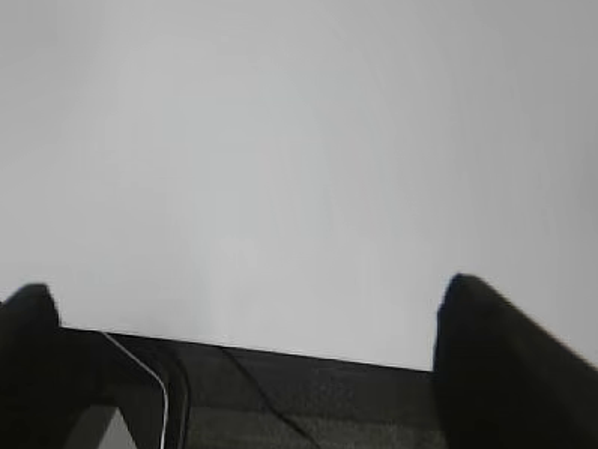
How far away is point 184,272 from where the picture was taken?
0.312m

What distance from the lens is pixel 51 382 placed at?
11.3cm

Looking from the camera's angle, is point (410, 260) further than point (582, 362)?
Yes

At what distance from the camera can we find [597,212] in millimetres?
329

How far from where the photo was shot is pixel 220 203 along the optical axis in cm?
31.3

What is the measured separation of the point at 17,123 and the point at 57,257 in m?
0.059

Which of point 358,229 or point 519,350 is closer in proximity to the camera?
point 519,350

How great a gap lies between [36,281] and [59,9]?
0.377 ft

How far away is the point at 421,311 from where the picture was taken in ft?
1.057

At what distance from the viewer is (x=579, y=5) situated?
1.069ft

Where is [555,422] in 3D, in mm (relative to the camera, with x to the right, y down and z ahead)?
(28, 22, 84)

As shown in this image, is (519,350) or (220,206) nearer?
(519,350)

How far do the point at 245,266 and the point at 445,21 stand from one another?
0.449 feet

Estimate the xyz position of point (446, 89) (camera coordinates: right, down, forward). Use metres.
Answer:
(0.064, -0.059, 0.321)

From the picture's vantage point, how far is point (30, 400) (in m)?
0.104

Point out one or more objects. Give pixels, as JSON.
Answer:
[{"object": "cable", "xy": [298, 430]}]

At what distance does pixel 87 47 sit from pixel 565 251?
0.223 meters

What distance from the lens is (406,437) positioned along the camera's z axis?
94.3 cm
